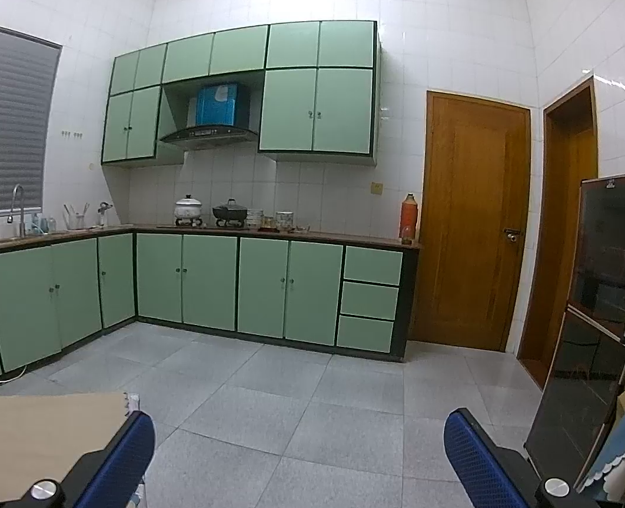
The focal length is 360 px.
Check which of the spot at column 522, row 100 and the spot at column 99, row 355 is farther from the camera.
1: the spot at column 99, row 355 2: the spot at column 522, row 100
2: the spot at column 522, row 100

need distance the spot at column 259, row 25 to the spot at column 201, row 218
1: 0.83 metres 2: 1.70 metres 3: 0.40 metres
2: 1.70 metres

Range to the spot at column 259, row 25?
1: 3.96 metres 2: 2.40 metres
2: 2.40 metres

